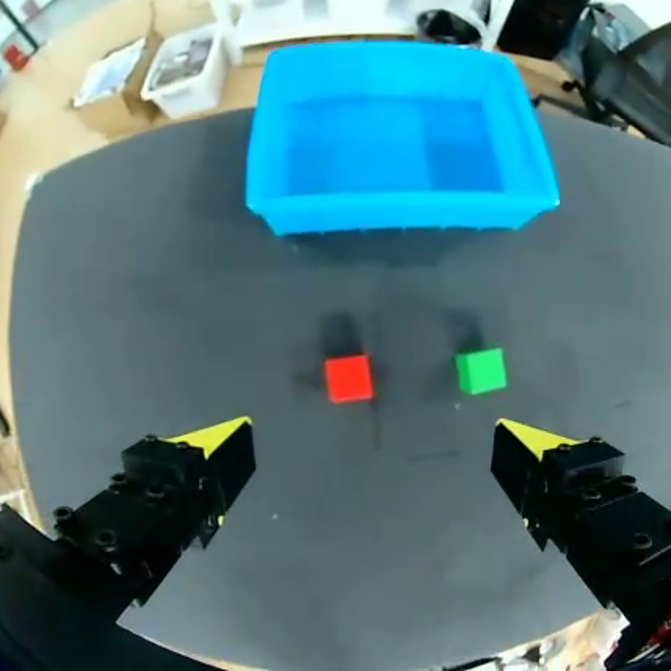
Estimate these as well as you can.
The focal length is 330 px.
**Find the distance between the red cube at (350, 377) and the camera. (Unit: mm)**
230 millimetres.

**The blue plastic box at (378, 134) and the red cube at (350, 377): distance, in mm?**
222 millimetres.

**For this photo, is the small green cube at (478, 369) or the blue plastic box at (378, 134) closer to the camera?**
The small green cube.

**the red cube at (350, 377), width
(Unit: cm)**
3.2 centimetres.

